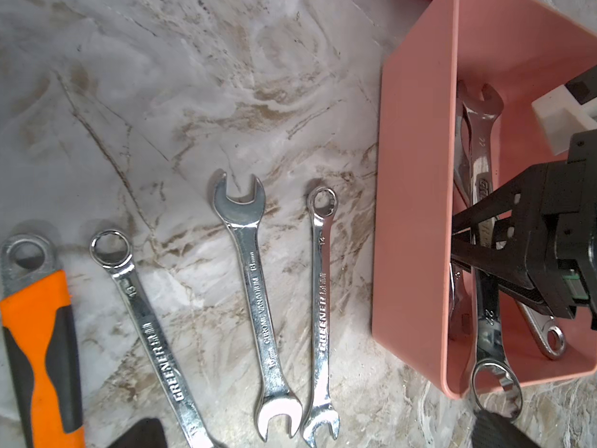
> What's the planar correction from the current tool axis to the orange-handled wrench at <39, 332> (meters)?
Left by 0.141m / down by 0.020m
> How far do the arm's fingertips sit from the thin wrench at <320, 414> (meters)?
Approximately 0.154m
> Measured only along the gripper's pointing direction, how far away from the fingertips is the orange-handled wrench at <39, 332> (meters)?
Approximately 0.065m
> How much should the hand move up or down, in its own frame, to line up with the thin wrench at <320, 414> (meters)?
Down by 0.119m
